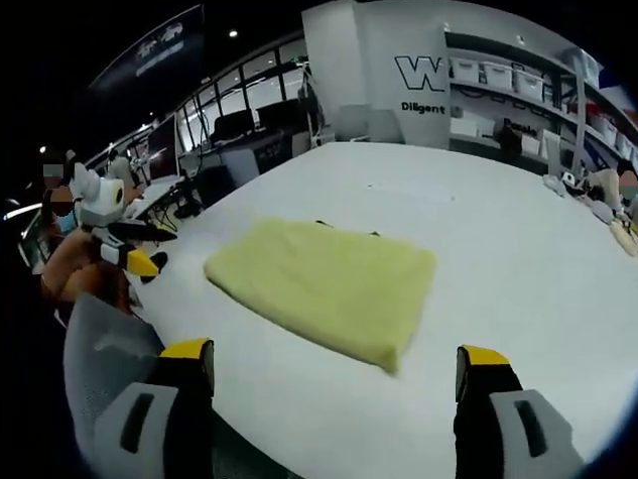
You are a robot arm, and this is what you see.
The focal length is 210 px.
Of the pair the point at (188, 357) and the garment near (324, 284), the one farther out is the garment near (324, 284).
Measured from the camera, the farther of the point at (357, 382) and the point at (206, 163) is the point at (206, 163).
Seen from the camera, the point at (317, 238) lies at a depth of 397 mm.
Out of the point at (262, 136) and the point at (358, 284), the one further from the camera is the point at (262, 136).
The distance of the point at (270, 345) from the garment near (324, 284) is about 117 mm.
The point at (206, 163) and the point at (358, 284) sit about 2886 mm from each other.
The camera's distance to the point at (270, 345) comes out to 238 mm.
